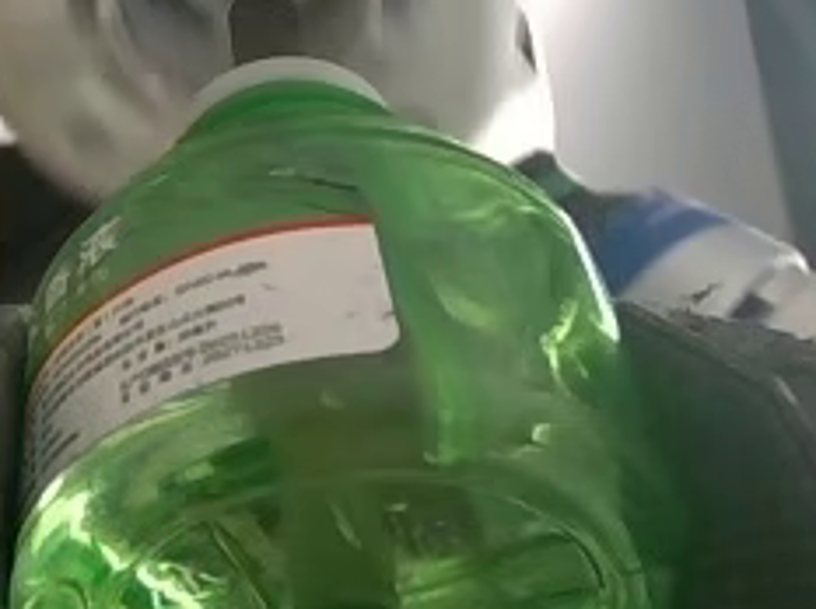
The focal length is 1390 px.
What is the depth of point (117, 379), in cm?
8.0
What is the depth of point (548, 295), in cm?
8.5
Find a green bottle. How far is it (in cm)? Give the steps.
Position in the image: (348, 540)
Edge pixels: (29, 411), (650, 456)
Apparent span = √((650 - 29)² + (456 - 411)²) = 623 px
True span ≈ 3.7 cm
Distance = focal length · true span / apparent span = 1390 · 3.7 / 623 = 8.3 cm
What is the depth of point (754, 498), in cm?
7.6
